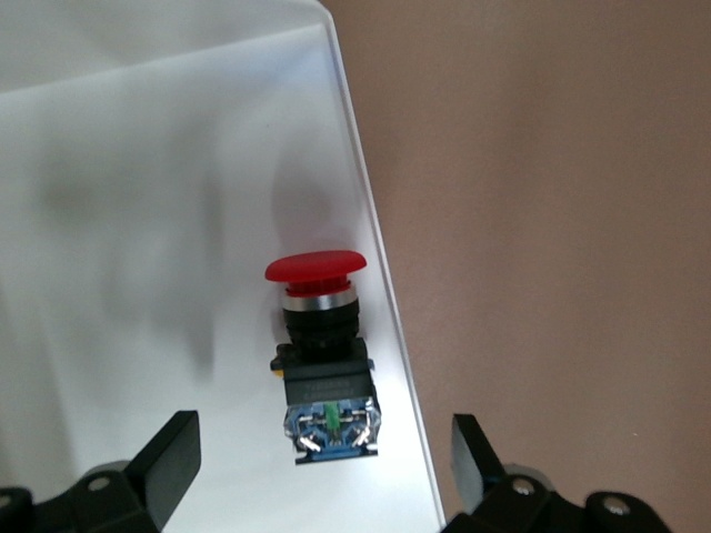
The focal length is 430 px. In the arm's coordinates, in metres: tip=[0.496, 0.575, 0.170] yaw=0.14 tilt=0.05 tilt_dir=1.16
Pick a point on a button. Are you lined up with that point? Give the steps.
Button: pixel (322, 355)
Going straight down, the gripper lands at: (329, 424)
Gap right in the picture ≈ -0.002 m
Gap up in the picture ≈ 0.027 m
Picture right, in the arm's axes = (cos(yaw), sin(yaw)) = (cos(0.14), sin(0.14)) = (0.990, 0.140)
Picture up, in the arm's axes = (-sin(yaw), cos(yaw)) = (-0.140, 0.990)
Move = gap right × picture right + gap up × picture up = -0.002 × (0.990, 0.140) + 0.027 × (-0.140, 0.990) = (-0.006, 0.026) m
Target = tip + move = (0.496, 0.575) + (-0.006, 0.026) = (0.490, 0.601) m
Length of the move = √((-0.006)² + 0.026²) = 0.027 m
Lined up (within 0.02 m)? 0.027 ≥ 0.02, so no
